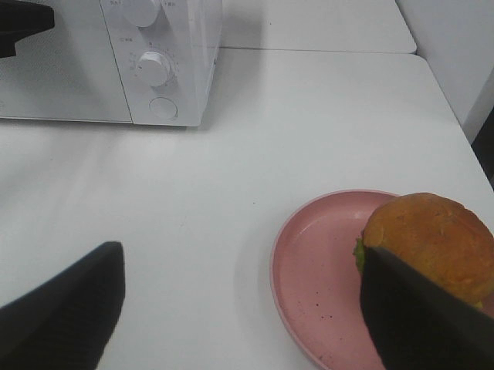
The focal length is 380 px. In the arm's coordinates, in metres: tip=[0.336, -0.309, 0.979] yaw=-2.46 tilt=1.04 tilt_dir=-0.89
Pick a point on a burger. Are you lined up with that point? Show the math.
Burger: pixel (432, 240)
Going straight down, the gripper lands: below the image
Gap right in the image: about 0.145 m
Gap up in the image: about 0.091 m
Image right, in the arm's axes = (cos(yaw), sin(yaw)) = (cos(-2.46), sin(-2.46)) = (-0.777, -0.630)
Image up, in the arm's axes = (-sin(yaw), cos(yaw)) = (0.630, -0.777)
Move = gap right * image right + gap up * image up = 0.145 * (-0.777, -0.630) + 0.091 * (0.630, -0.777) = (-0.055, -0.162) m
New position = tip + move = (0.336, -0.309) + (-0.055, -0.162) = (0.281, -0.471) m
Length of the move = sqrt((-0.055)^2 + (-0.162)^2) = 0.171 m
Lined up (within 0.02 m)? 0.171 >= 0.02, so no
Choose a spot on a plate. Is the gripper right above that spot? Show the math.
Plate: pixel (324, 270)
Going straight down, the gripper lands: below the image
Gap right in the image: about 0.084 m
Gap up in the image: about 0.110 m
Image right, in the arm's axes = (cos(yaw), sin(yaw)) = (cos(-2.46), sin(-2.46)) = (-0.777, -0.630)
Image up, in the arm's axes = (-sin(yaw), cos(yaw)) = (0.630, -0.777)
Move = gap right * image right + gap up * image up = 0.084 * (-0.777, -0.630) + 0.110 * (0.630, -0.777) = (0.004, -0.138) m
New position = tip + move = (0.336, -0.309) + (0.004, -0.138) = (0.340, -0.447) m
Length of the move = sqrt(0.004^2 + (-0.138)^2) = 0.138 m
Lined up (within 0.02 m)? 0.138 >= 0.02, so no
